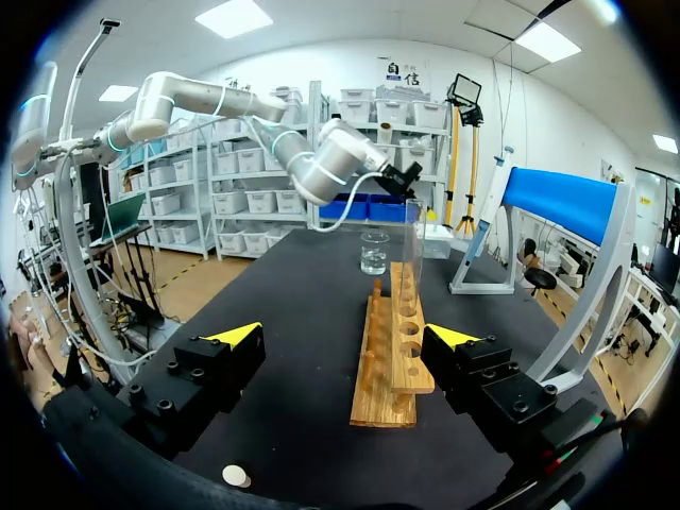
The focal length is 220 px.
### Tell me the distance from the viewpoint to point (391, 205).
180.3 centimetres

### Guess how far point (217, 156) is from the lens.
198.1 centimetres

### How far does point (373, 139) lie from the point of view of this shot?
204.2 centimetres

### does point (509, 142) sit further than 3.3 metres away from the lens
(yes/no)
no

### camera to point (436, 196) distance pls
218.2 centimetres

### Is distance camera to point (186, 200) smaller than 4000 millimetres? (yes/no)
yes

